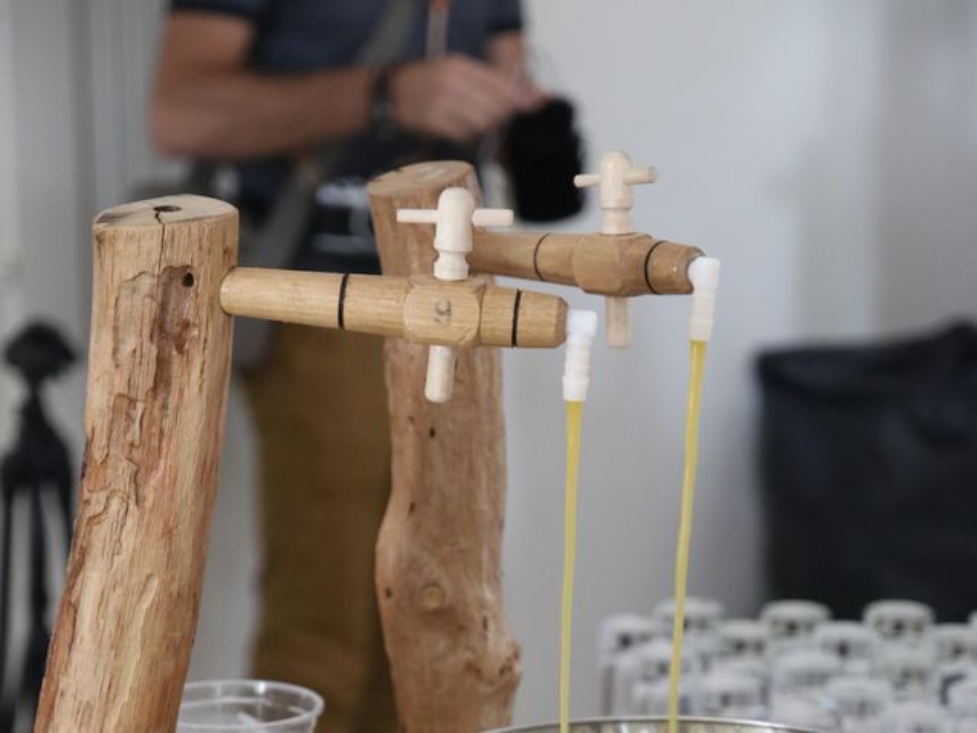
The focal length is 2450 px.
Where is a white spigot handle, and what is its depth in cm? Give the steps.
Pixel: (451, 266)
Opposite edges: (435, 402), (458, 188)
Apparent span = √((458 - 435)² + (402 - 188)²) = 215 px
Physical span ≈ 11.8 cm
Distance = focal length · physical span / apparent span = 2450 · 11.8 / 215 = 134.5 cm
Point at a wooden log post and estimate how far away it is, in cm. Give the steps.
Pixel: (441, 506)
Opposite edges: (419, 167), (460, 730)
Apparent span = √((460 - 419)² + (730 - 167)²) = 564 px
Physical span ≈ 37.3 cm
Distance = focal length · physical span / apparent span = 2450 · 37.3 / 564 = 162.0 cm
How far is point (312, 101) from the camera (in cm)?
222.3
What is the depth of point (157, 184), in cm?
215.4
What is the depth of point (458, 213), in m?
1.336
